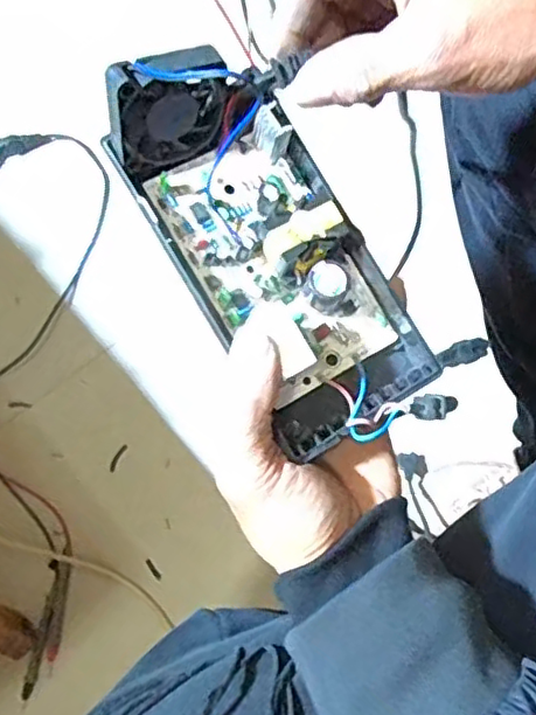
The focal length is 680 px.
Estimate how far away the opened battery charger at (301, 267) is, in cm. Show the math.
Opposite edges: (153, 55), (370, 419)
Actual size ≈ 19.0 cm
Size in pixels = √((370 - 153)² + (419 - 55)²) = 424 px
Depth = focal length × actual size / size in pixels = 680 × 19.0 / 424 = 30.5 cm
